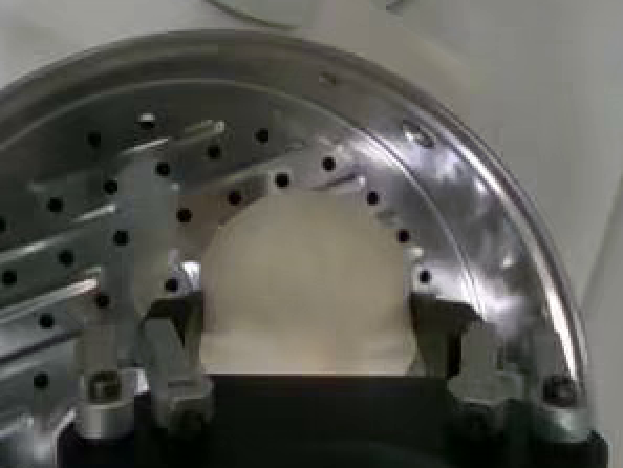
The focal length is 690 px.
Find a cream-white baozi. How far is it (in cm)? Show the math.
Pixel: (301, 273)
Opposite edges: (202, 281), (407, 281)
Span in the image = 407 - 202 = 205 px
Actual span: about 6.8 cm
Depth = focal length * actual span / span in the image = 690 * 6.8 / 205 = 22.9 cm
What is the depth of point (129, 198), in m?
0.30
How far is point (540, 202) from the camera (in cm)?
52.2
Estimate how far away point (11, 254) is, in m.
0.29
